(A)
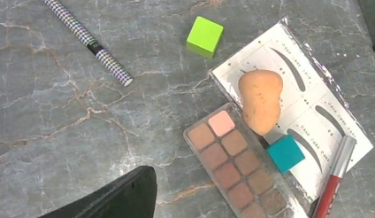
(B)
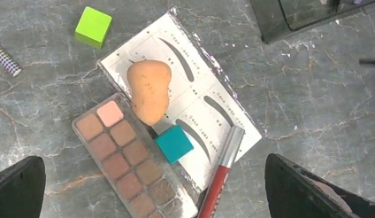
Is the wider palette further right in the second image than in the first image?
no

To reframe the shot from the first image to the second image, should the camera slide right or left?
right

